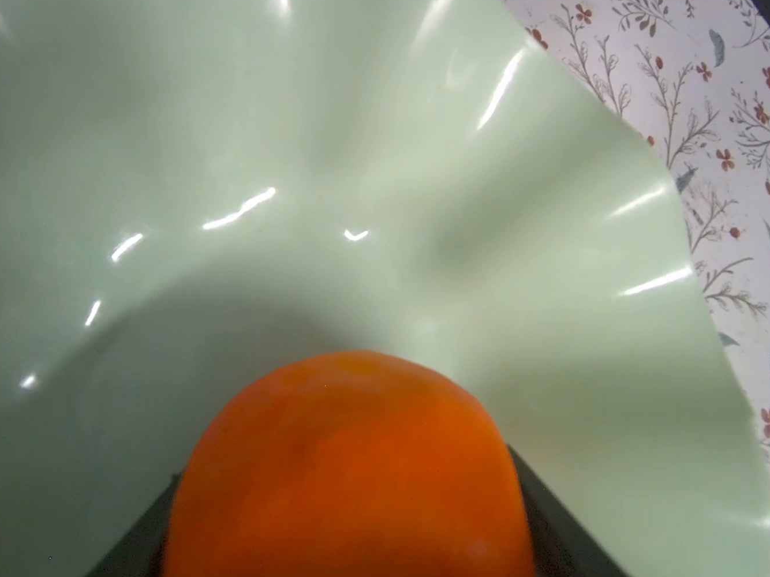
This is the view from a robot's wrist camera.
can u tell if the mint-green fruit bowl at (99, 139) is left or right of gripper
Left.
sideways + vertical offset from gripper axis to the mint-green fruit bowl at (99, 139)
60 millimeters to the left / 67 millimeters up.
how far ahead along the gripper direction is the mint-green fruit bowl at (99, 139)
About 34 millimeters.
